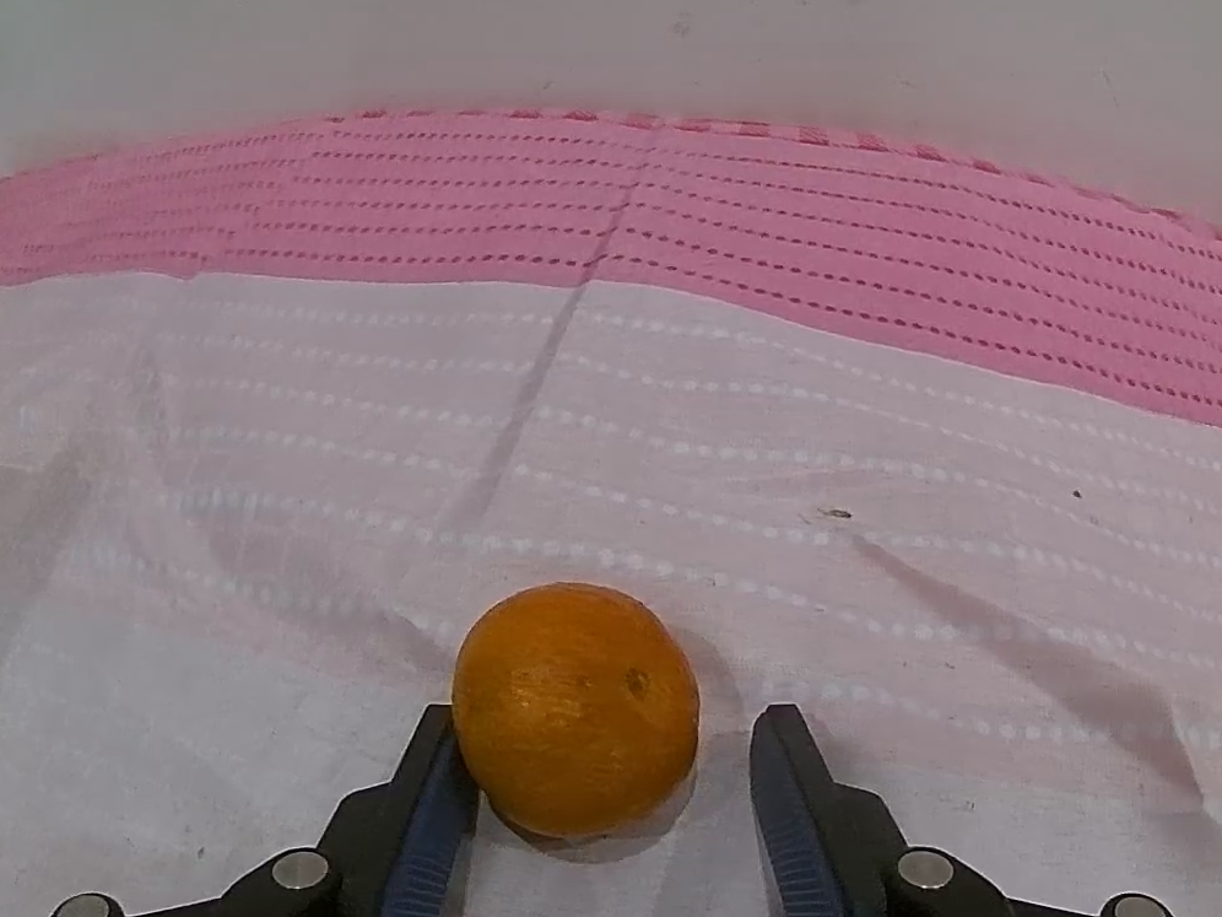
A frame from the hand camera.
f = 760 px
the orange at (573, 686) grip opening - 0.036 metres.
the orange at (573, 686) camera distance - 0.102 metres.
